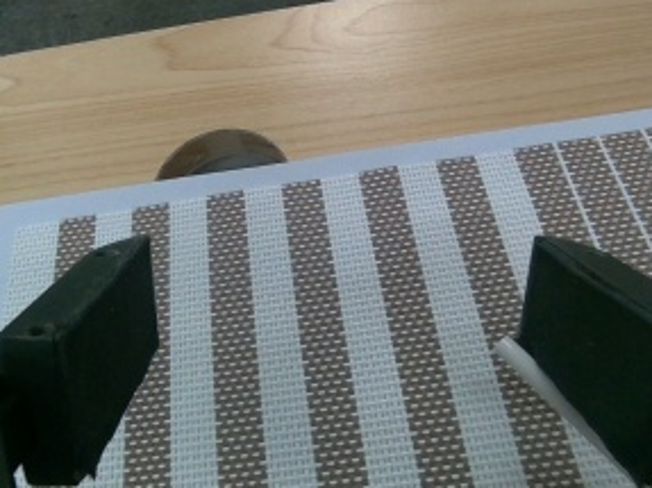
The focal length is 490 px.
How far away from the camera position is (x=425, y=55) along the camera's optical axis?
0.191 meters

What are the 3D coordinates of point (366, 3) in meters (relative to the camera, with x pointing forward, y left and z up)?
(0.205, -0.017, 0.101)

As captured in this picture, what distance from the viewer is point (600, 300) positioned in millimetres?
76

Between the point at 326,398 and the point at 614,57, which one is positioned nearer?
the point at 326,398

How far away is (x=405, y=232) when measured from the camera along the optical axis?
136 millimetres

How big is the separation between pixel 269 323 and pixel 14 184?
0.121 metres

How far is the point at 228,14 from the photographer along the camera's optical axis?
1.121 metres

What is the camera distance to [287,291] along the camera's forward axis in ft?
0.431

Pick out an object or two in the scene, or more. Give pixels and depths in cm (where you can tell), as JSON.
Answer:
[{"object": "white stick", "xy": [546, 391]}, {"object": "wooden strip", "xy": [387, 39], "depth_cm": 19.6}]

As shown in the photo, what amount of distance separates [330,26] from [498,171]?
4.01 inches

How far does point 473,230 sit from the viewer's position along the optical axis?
13.6 centimetres

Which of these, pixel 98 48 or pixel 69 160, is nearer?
pixel 69 160

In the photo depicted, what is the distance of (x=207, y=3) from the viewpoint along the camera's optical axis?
1141mm

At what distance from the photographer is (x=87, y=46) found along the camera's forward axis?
0.206m

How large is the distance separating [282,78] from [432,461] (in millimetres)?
144

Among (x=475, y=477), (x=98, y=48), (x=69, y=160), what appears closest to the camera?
(x=475, y=477)

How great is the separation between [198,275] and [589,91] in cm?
15.1

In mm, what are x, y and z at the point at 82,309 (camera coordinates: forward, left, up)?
(67, 34, -9)
